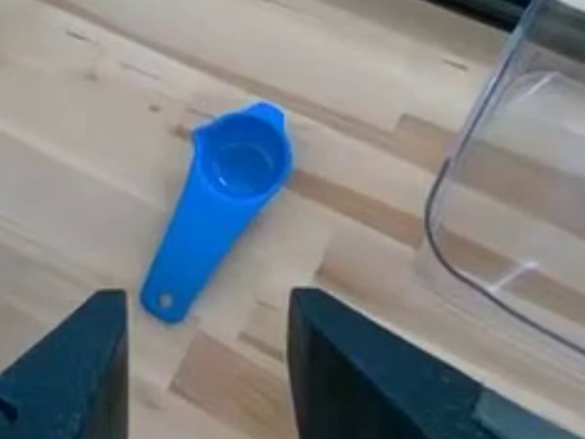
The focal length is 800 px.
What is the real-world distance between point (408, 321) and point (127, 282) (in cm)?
15.9

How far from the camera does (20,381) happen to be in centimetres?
7.4

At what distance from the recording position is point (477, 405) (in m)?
0.076

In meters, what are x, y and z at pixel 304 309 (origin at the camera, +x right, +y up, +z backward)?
(0.001, -0.011, -0.102)

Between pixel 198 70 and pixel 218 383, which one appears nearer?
pixel 218 383

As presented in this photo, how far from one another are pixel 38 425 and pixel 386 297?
404mm

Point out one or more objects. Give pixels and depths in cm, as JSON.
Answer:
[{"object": "blue measuring cup", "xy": [213, 208], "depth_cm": 45.0}, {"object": "wooden table", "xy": [30, 87], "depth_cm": 48.6}]

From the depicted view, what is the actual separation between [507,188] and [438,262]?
0.057 meters

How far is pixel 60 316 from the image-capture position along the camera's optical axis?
45.8 cm

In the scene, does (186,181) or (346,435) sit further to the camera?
(186,181)

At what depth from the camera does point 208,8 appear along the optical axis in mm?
498

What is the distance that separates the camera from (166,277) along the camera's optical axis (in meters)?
0.450

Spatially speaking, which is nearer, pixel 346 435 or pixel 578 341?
pixel 346 435

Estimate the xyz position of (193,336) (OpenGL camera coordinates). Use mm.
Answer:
(-57, -67, -457)

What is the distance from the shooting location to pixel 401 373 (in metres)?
0.082

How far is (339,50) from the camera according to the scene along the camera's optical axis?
492 millimetres

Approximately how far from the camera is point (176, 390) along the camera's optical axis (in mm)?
450

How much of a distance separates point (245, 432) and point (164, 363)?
0.191 feet
